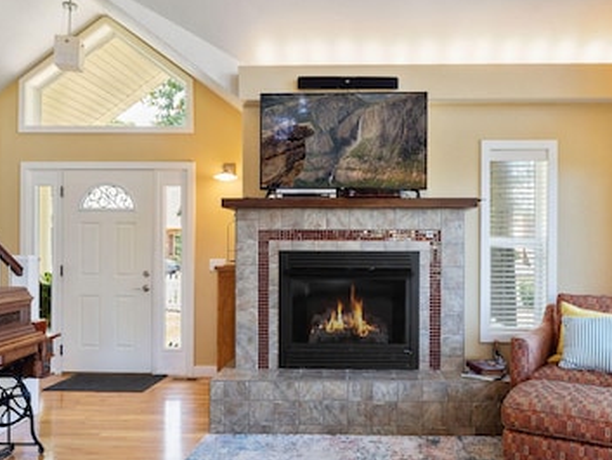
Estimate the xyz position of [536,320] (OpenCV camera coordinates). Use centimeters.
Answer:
(180, 71, 379)

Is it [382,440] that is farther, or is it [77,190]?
[77,190]

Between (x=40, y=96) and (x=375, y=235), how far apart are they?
12.3ft

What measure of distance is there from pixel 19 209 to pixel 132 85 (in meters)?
1.61

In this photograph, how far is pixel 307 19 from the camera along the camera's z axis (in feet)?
12.7

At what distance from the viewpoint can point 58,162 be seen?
5.13 metres

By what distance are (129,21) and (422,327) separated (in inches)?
123

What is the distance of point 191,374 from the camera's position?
16.1ft

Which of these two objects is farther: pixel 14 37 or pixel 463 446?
pixel 14 37

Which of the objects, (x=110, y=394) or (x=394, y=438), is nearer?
(x=394, y=438)

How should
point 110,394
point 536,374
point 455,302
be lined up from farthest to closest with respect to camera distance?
point 110,394
point 455,302
point 536,374

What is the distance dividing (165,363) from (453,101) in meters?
3.51

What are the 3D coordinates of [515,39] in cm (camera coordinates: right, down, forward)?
(161, -145, 380)

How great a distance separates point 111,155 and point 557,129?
401 centimetres

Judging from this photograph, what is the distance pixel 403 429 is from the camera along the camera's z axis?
3.24 m

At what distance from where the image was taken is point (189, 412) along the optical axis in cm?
383

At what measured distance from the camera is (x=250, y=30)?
155 inches

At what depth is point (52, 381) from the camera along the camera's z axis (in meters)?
4.74

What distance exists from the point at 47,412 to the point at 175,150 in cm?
249

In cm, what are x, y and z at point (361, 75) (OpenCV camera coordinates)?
(43, -116, 387)

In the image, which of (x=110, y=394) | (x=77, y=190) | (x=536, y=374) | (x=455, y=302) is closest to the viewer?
(x=536, y=374)

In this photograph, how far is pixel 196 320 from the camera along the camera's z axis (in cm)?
494

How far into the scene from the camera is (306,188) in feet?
12.3
